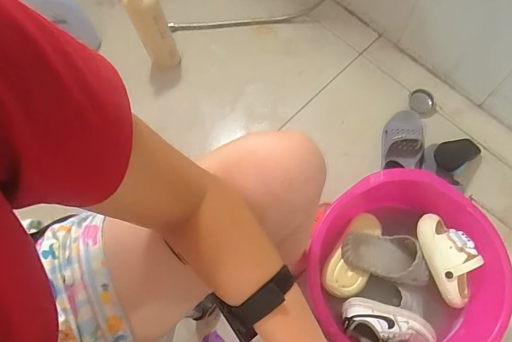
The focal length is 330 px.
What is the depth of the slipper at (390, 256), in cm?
72.9
